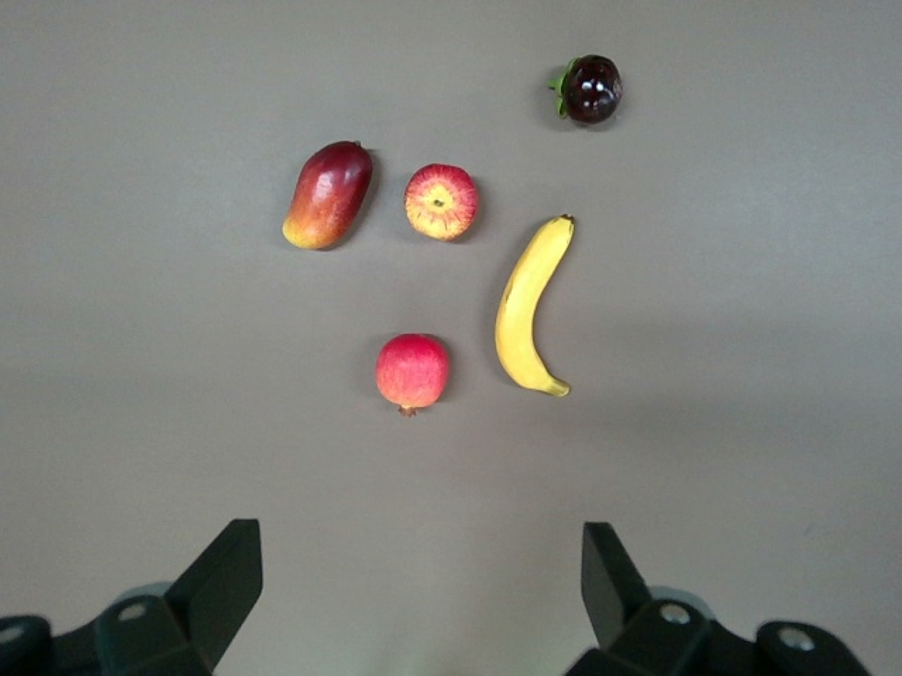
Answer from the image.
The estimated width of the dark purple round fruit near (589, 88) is 6.0 centimeters.
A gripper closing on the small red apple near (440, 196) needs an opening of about 6.9 centimeters.
